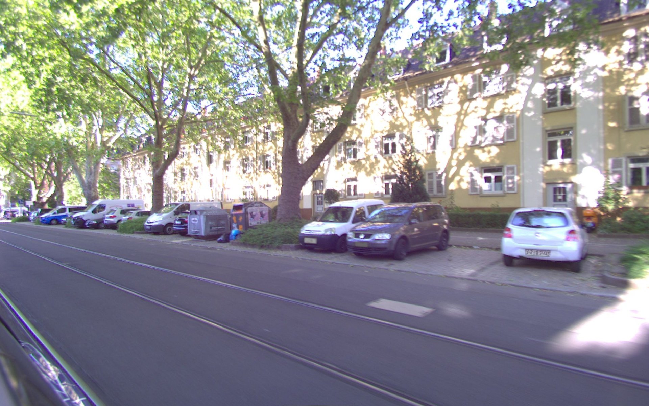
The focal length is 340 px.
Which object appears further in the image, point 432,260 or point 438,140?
point 438,140

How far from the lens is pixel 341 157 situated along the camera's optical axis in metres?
27.5

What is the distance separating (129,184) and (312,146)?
40.5 metres

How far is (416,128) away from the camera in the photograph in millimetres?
23209

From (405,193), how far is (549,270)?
12.8 metres

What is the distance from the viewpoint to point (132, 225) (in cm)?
2161

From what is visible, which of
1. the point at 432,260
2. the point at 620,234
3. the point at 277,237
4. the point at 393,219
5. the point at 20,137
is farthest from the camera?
the point at 20,137

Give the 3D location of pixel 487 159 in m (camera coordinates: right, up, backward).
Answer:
(10.14, 2.48, -20.35)

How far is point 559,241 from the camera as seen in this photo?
764 centimetres

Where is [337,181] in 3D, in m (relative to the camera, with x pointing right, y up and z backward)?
(1.52, 1.62, -27.69)

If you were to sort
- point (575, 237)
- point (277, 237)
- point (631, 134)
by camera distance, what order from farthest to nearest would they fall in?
point (631, 134) → point (277, 237) → point (575, 237)

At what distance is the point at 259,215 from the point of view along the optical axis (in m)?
16.1

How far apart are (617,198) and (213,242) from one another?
18424mm

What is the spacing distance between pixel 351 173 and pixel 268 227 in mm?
13989

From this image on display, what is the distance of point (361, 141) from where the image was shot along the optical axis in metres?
26.3

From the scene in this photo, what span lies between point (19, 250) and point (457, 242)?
55.3ft

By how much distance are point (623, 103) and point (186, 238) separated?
74.9 feet

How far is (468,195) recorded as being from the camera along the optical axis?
21.1 m

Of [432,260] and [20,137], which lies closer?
[432,260]

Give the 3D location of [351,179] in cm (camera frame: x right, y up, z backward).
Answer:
(301, 201, -3135)

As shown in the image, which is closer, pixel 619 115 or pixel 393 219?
pixel 393 219

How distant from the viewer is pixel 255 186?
34878mm

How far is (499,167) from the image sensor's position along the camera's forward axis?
23.6m
